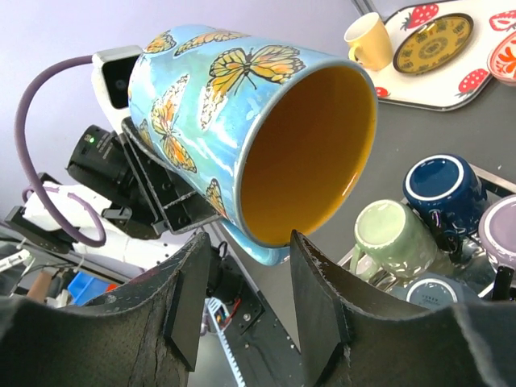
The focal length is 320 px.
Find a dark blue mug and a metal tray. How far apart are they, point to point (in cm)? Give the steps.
Dark blue mug: pixel (443, 189), depth: about 38.7 cm
Metal tray: pixel (476, 273), depth: about 39.1 cm
Offset across the image: about 11.4 cm
Depth offset = 39.1 - 38.7 = 0.4 cm
Distance = sqrt(offset across the image^2 + depth offset^2) = sqrt(11.4^2 + 0.4^2) = 11.4 cm
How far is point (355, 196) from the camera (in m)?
0.593
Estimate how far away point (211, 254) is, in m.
0.608
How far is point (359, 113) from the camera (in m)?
0.142
